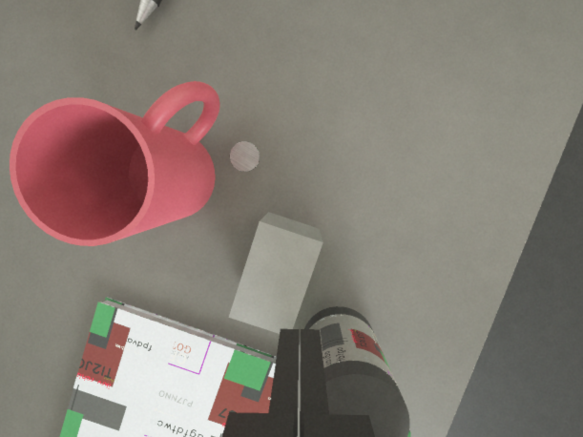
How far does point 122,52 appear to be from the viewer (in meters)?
0.239

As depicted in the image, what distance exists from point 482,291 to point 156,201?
0.248 metres

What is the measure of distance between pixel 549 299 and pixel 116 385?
1047 mm

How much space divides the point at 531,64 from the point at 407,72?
0.089 metres

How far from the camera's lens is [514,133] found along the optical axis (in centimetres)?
23.4

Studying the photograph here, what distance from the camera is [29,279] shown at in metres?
0.265

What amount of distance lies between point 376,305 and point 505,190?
13.3cm

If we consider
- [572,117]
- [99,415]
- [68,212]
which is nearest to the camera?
[68,212]

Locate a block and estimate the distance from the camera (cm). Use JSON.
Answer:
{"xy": [277, 273], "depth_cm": 20.2}

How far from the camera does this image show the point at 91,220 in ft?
0.597

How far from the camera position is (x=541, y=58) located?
0.227 metres

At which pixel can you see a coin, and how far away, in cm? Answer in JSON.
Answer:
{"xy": [244, 156], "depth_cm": 24.3}

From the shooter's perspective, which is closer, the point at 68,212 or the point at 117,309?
the point at 68,212

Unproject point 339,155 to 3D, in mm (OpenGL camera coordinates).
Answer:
(37, 48, -242)

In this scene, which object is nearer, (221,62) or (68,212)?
(68,212)

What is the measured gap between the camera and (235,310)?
0.206m

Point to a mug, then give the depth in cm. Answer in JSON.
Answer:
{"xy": [106, 166], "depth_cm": 21.8}

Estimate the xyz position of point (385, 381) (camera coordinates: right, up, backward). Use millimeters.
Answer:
(51, -88, -170)

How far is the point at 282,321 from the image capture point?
0.206 m

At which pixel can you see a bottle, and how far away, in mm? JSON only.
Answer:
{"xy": [360, 375], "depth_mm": 168}

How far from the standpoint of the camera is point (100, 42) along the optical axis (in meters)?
0.238
